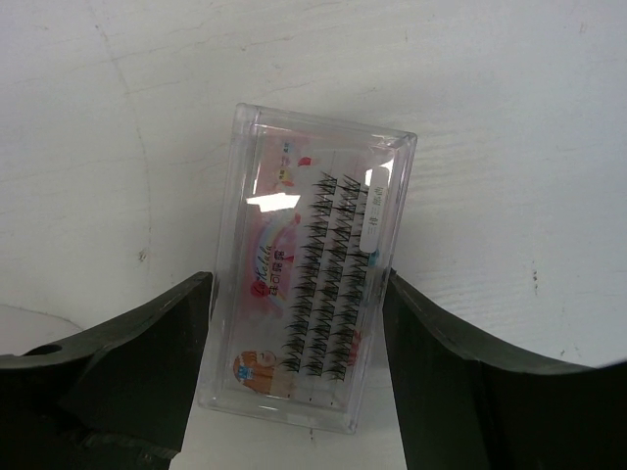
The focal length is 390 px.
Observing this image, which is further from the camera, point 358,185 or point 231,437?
point 231,437

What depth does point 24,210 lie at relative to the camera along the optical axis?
15.5cm

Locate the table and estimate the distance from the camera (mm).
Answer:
(509, 98), 136 mm

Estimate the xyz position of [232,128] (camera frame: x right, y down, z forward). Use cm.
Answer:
(-3.1, -4.2, 14.4)

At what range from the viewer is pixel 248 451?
6.56 inches

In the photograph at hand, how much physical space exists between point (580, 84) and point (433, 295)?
9.1cm

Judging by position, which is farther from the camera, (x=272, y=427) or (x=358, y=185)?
(x=272, y=427)

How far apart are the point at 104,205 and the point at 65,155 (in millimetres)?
25

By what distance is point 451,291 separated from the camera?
149 mm

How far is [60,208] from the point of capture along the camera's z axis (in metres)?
0.15

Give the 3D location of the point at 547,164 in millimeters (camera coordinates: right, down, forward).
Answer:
(85, -28, 139)

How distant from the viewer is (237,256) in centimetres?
14.7

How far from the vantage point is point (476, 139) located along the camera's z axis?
0.14m

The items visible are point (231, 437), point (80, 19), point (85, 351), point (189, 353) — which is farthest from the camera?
point (231, 437)

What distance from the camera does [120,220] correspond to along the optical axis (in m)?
0.15

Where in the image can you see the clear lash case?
[323, 196]

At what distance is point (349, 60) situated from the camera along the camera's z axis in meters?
0.14

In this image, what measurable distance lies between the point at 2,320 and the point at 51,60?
0.11m

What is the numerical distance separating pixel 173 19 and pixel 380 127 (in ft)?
0.28
